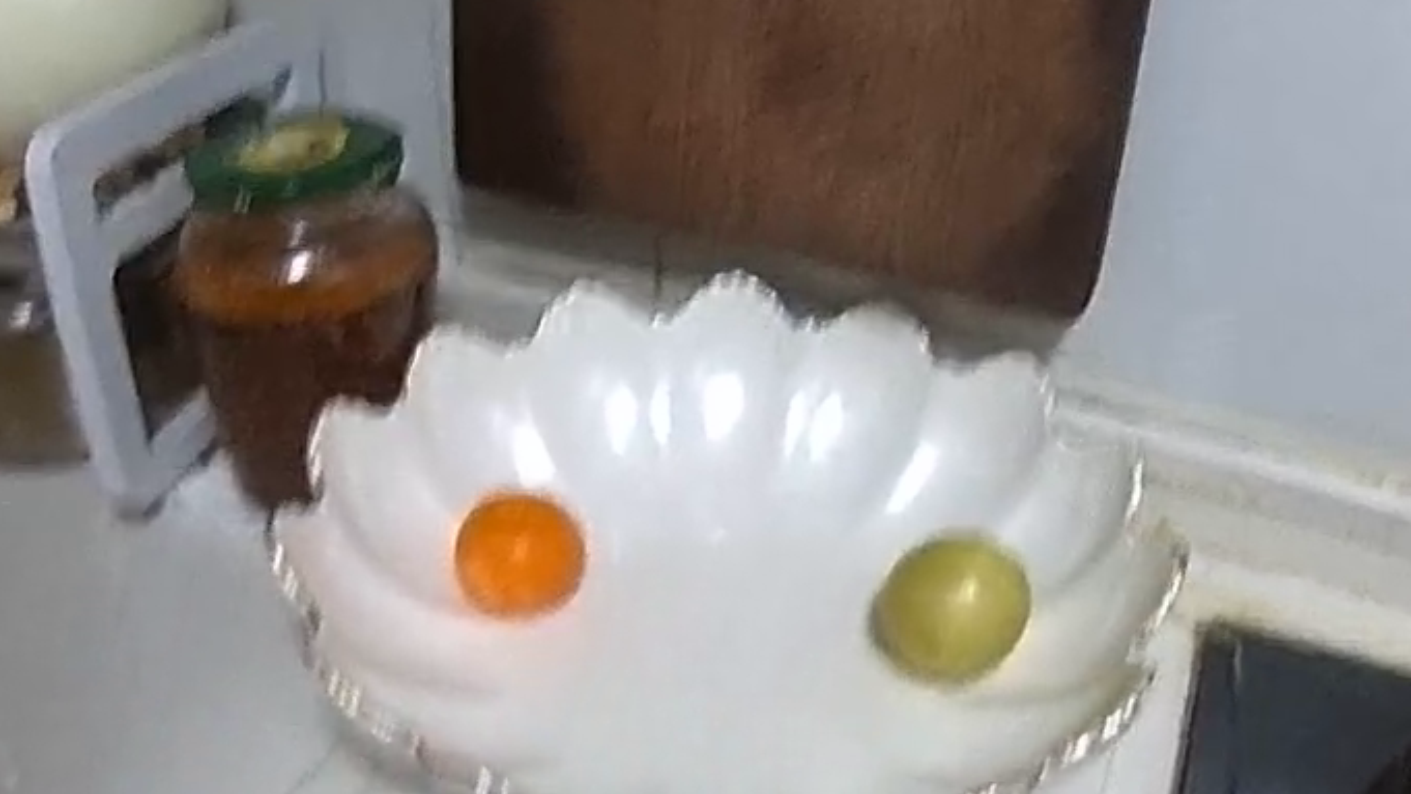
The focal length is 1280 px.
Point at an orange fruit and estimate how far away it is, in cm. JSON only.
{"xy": [516, 552], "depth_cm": 42.3}
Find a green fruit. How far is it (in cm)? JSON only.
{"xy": [954, 608], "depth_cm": 39.5}
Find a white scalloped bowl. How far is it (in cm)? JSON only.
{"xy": [701, 720], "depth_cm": 40.5}
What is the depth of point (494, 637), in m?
0.428
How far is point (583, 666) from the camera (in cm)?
42.2
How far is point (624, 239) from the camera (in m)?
0.545
